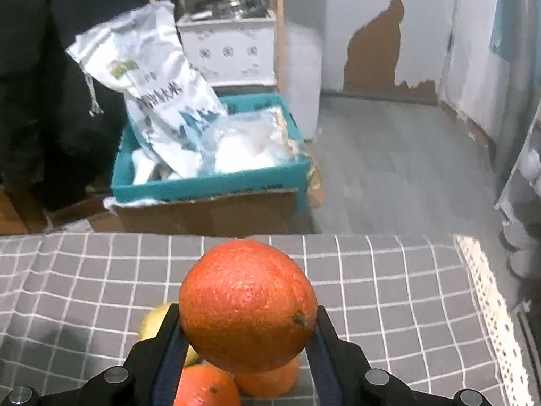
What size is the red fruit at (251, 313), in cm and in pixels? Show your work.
Physical size ~ 4.2 cm
Edge pixels: (206, 253), (287, 362)
Size in pixels = sqrt((287 - 206)**2 + (362 - 253)**2) = 136 px
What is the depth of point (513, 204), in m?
0.898
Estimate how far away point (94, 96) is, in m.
0.507
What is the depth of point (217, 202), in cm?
57.4
